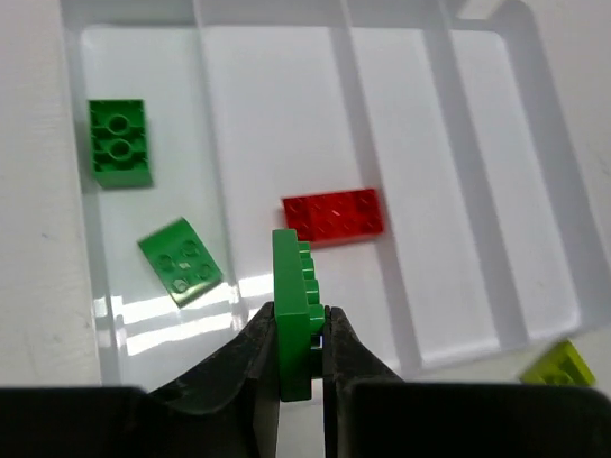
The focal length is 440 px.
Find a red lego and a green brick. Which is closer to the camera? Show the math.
Red lego: at (333, 217), depth ≈ 28.4 cm
Green brick: at (178, 256), depth ≈ 25.7 cm
Compare the depths: 25.7 < 28.4
Closer to the camera: green brick
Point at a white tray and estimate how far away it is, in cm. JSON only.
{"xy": [295, 93], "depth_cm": 31.7}
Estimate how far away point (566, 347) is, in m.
0.313
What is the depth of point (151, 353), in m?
0.260
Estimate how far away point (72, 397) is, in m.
0.034
